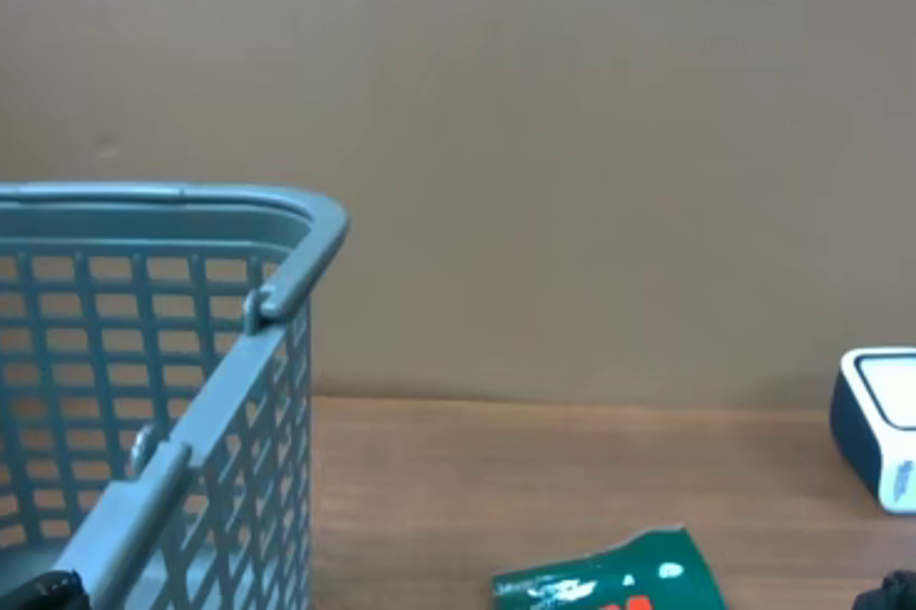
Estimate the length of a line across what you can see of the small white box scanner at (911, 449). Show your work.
Real size ≈ 13.8 cm
Edge pixels: (911, 349), (911, 511)
Size in the image = 511 - 349 = 162 px
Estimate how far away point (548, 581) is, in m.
0.542
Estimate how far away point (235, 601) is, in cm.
34.5
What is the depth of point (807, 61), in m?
0.640
